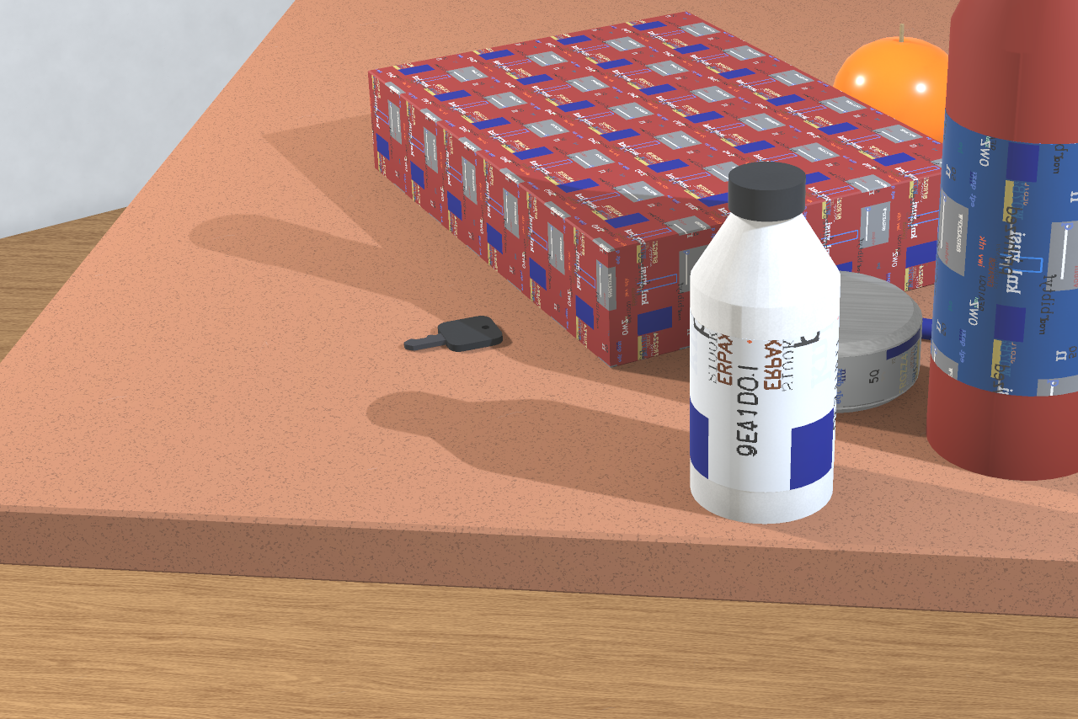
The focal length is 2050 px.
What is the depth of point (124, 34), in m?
3.507
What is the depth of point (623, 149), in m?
1.045
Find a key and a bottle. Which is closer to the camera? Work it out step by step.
Key: pixel (461, 335), depth ≈ 98.9 cm
Bottle: pixel (764, 355), depth ≈ 79.9 cm
Comparison: 79.9 < 98.9
Closer to the camera: bottle
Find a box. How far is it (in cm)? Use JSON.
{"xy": [643, 167], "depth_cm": 102.2}
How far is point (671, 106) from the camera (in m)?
1.099
